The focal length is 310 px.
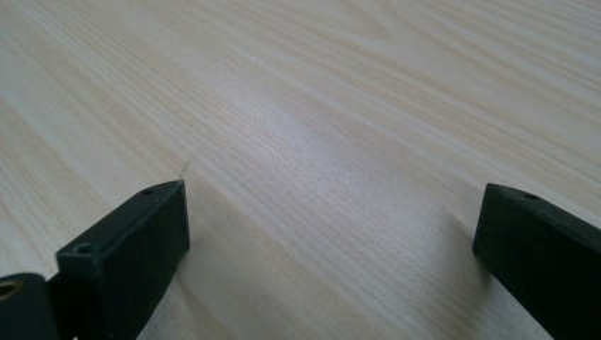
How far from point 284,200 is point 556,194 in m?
0.10

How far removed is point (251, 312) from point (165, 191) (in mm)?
44

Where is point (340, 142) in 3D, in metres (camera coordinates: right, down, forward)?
(0.015, -0.010, 0.116)

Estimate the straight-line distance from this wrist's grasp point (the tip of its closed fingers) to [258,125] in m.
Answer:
0.04

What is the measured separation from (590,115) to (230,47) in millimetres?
152

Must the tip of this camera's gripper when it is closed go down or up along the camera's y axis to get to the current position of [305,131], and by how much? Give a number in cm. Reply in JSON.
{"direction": "up", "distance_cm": 2.1}

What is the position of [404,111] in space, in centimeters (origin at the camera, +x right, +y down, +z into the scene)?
(4.2, -2.3, 12.3)

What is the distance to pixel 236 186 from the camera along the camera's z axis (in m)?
0.11

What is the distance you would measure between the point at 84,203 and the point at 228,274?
5.7cm

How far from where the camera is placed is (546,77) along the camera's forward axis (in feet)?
0.43

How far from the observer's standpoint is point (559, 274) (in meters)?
0.06

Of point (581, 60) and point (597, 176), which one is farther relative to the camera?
point (581, 60)

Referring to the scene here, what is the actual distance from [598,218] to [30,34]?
0.24m

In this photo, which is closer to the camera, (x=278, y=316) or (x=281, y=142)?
(x=278, y=316)

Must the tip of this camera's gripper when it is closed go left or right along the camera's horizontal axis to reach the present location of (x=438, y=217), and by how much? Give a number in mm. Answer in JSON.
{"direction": "right", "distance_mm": 37}

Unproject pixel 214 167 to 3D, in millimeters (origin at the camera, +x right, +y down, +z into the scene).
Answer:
(-31, -1, 111)

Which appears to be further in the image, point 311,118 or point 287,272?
point 311,118

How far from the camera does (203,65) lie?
13.5 centimetres

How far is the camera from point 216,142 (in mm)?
116

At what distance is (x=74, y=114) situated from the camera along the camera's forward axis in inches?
4.85

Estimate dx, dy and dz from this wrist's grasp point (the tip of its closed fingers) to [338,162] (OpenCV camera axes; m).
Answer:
(0.005, -0.009, 0.000)

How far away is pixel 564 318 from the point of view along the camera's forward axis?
0.201 ft

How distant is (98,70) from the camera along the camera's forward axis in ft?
0.44

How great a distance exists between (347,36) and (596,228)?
117 millimetres

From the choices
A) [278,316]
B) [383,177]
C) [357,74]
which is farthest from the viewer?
[357,74]

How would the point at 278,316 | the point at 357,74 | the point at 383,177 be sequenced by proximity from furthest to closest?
the point at 357,74 → the point at 383,177 → the point at 278,316

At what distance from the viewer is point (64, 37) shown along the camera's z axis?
144 mm
